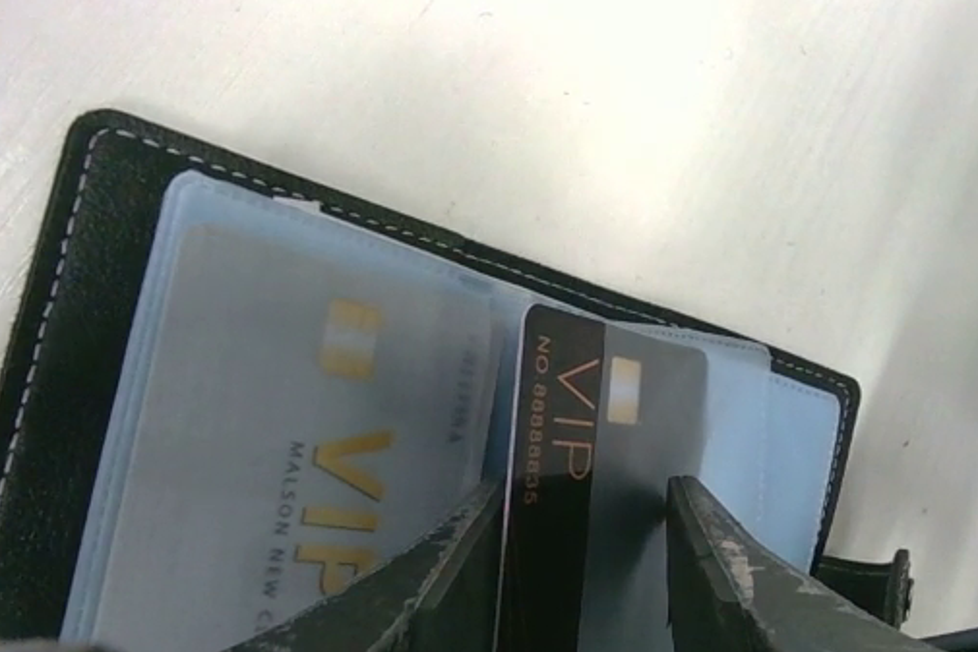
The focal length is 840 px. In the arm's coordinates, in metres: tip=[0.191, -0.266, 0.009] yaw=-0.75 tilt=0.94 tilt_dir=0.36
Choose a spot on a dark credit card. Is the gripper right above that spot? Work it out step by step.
Dark credit card: at (601, 411)
Where the gripper would land: (581, 497)
Offset right in the picture ≈ 0.001 m
Offset up in the picture ≈ 0.016 m
Picture right, in the arm's axes = (cos(yaw), sin(yaw)) = (cos(-0.75), sin(-0.75)) = (0.732, -0.682)
Picture up, in the arm's axes = (-sin(yaw), cos(yaw)) = (0.682, 0.732)
Move = offset right × picture right + offset up × picture up = 0.001 × (0.732, -0.682) + 0.016 × (0.682, 0.732) = (0.012, 0.011) m
Target = tip + move = (0.191, -0.266) + (0.012, 0.011) = (0.203, -0.255) m
Distance to move = √(0.012² + 0.011²) = 0.016 m
Lined up (within 0.02 m)? 0.016 < 0.02, so yes
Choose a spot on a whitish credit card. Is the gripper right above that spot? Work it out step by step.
Whitish credit card: at (279, 447)
Where the gripper would land: (581, 497)
Offset right in the picture ≈ -0.050 m
Offset up in the picture ≈ 0.012 m
Picture right, in the arm's axes = (cos(yaw), sin(yaw)) = (cos(-0.75), sin(-0.75)) = (0.732, -0.682)
Picture up, in the arm's axes = (-sin(yaw), cos(yaw)) = (0.682, 0.732)
Move = offset right × picture right + offset up × picture up = -0.050 × (0.732, -0.682) + 0.012 × (0.682, 0.732) = (-0.028, 0.043) m
Target = tip + move = (0.191, -0.266) + (-0.028, 0.043) = (0.163, -0.223) m
Distance to move = √((-0.028)² + 0.043²) = 0.051 m
Lined up (within 0.02 m)? 0.051 ≥ 0.02, so no
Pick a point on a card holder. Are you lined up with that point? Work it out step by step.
Card holder: at (49, 411)
Where the gripper would land: (581, 497)
Offset right in the picture ≈ -0.079 m
Offset up in the picture ≈ 0.019 m
Picture right, in the arm's axes = (cos(yaw), sin(yaw)) = (cos(-0.75), sin(-0.75)) = (0.732, -0.682)
Picture up, in the arm's axes = (-sin(yaw), cos(yaw)) = (0.682, 0.732)
Move = offset right × picture right + offset up × picture up = -0.079 × (0.732, -0.682) + 0.019 × (0.682, 0.732) = (-0.045, 0.068) m
Target = tip + move = (0.191, -0.266) + (-0.045, 0.068) = (0.146, -0.198) m
Distance to move = √((-0.045)² + 0.068²) = 0.082 m
Lined up (within 0.02 m)? 0.082 ≥ 0.02, so no
